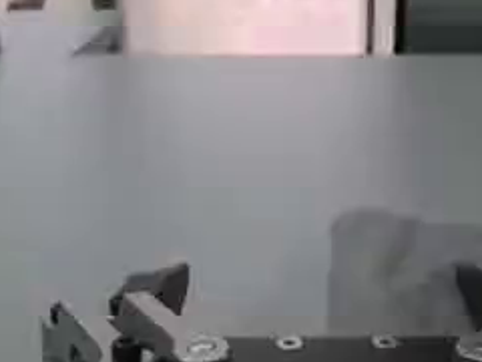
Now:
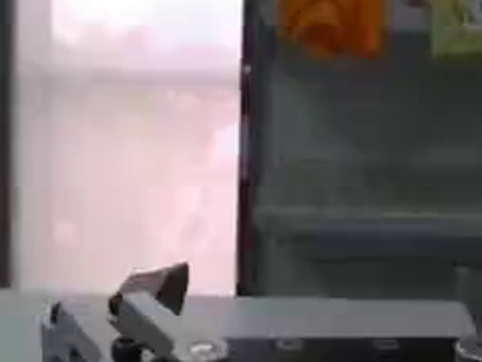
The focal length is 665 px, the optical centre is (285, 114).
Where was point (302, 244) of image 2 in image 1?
[428, 49]
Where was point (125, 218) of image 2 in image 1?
[234, 33]
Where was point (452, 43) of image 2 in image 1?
out of view
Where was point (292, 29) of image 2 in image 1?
out of view
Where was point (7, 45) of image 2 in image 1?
out of view
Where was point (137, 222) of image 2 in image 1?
[247, 37]
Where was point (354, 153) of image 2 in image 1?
out of view
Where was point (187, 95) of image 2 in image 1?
out of view
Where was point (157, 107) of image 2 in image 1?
out of view
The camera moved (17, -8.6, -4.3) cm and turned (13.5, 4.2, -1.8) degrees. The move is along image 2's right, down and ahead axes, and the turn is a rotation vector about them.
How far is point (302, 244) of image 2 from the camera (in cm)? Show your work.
Same point in image 1: (428, 49)
Lens distortion: small
With the camera's turn undone = (428, 49) rotated by (-13.5, -4.2, 1.8) degrees = (378, 210)
Shift in x = 378 - 302 = 76 px
Pixels from centre = 378 - 285 = 93 px
Depth = (focal length × move right - pixels from centre × move ahead) / shift = (665 × 17 - 93 × (-4.3)) / 76 = (11305 - (-399.9)) / 76 = 11704.9 / 76 = 154.0 cm
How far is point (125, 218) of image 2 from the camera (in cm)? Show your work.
Same point in image 1: (234, 33)
Lens distortion: small
With the camera's turn undone = (234, 33) rotated by (-13.5, -4.2, 1.8) degrees = (185, 188)
Shift in x = 185 - 125 = 60 px
Pixels from centre = 185 - 285 = -100 px
Depth = (focal length × move right - pixels from centre × move ahead) / shift = (665 × 17 - (-100) × (-4.3)) / 60 = (11305 - 430) / 60 = 10875 / 60 = 181.2 cm
